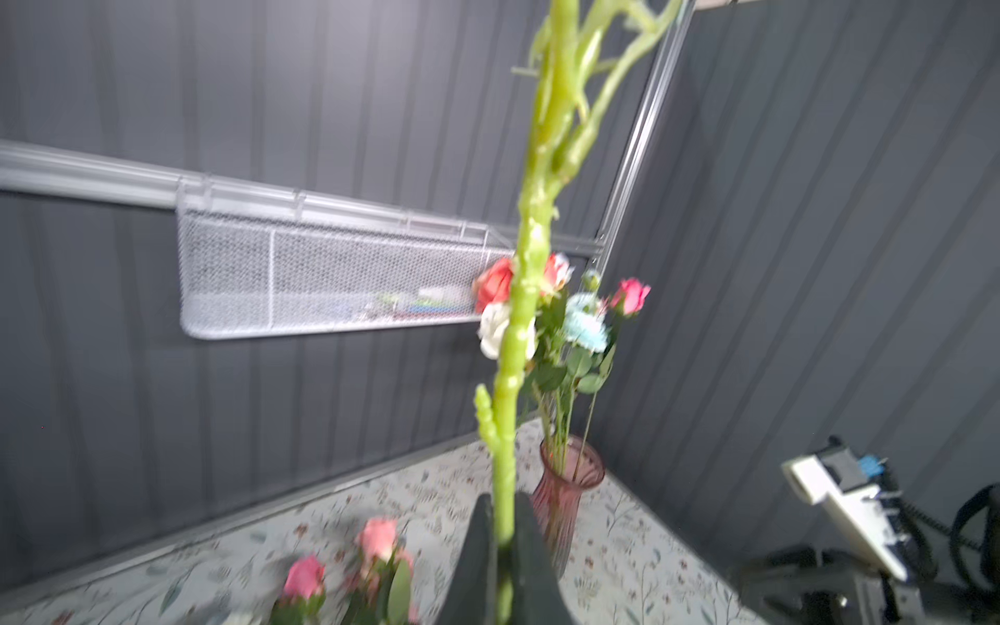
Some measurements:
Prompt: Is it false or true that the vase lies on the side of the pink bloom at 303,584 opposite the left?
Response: true

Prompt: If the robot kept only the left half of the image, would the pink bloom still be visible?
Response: yes

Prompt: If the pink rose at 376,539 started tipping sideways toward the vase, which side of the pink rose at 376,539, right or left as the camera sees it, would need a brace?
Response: right

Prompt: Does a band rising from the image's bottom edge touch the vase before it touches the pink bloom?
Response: no

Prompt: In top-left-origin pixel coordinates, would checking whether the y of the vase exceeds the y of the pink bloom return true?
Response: no

